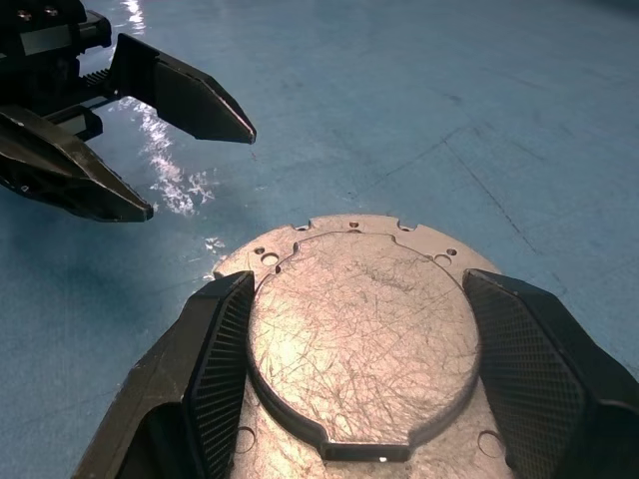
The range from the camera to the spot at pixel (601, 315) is 14.8 centimeters.
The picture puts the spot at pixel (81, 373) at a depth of 13.4 centimeters.
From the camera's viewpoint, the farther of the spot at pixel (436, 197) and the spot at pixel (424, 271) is the spot at pixel (436, 197).
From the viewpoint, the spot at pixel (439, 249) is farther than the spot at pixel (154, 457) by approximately 5.5 centimeters.
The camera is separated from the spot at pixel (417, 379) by 8.3 centimeters.
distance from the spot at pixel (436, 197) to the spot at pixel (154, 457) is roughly 16.8 centimeters
